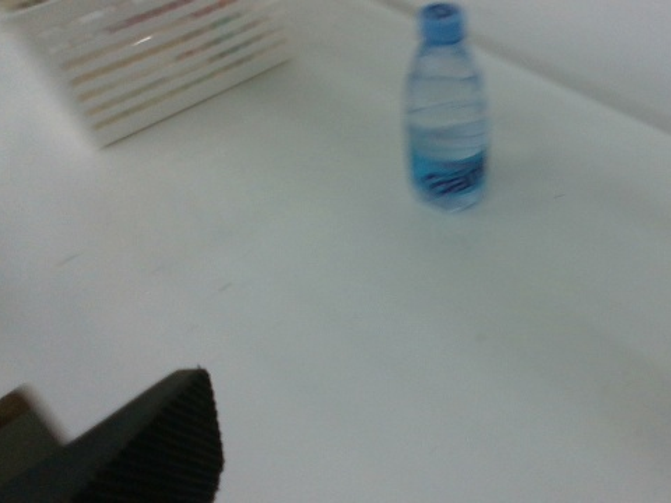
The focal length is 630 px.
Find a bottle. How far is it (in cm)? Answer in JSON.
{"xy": [448, 118], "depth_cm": 46.4}
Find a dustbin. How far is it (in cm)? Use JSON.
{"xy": [167, 57], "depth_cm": 57.4}
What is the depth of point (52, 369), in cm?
43.1
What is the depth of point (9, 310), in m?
0.465
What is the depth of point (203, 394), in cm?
11.7
